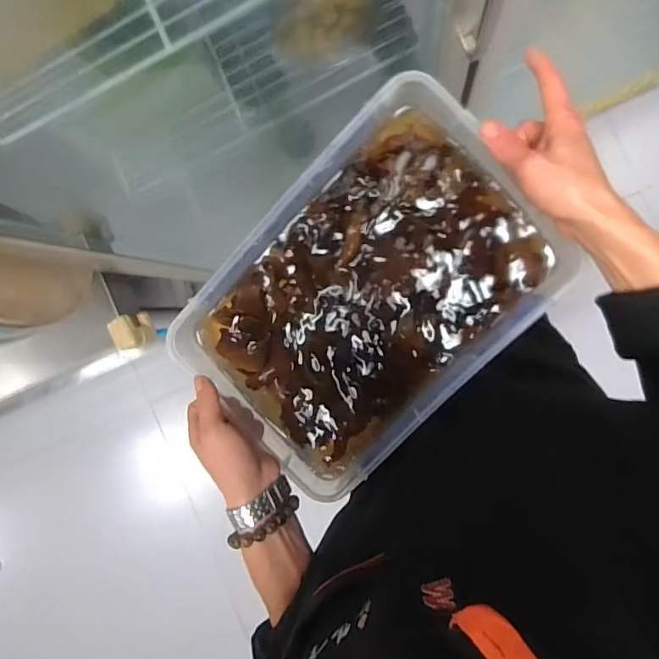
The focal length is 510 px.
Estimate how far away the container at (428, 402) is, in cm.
51.9
